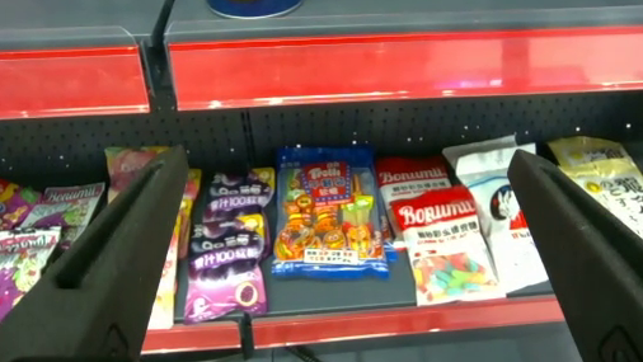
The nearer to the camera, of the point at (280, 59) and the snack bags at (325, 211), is the point at (280, 59).
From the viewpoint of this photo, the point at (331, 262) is 22.5 in away.
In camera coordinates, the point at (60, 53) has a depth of 9.7 in.
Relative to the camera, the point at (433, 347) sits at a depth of 35.7 in.
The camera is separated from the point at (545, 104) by 27.6 in.
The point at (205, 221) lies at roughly 25.1 in from the camera.
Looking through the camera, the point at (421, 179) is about 26.8 in away.
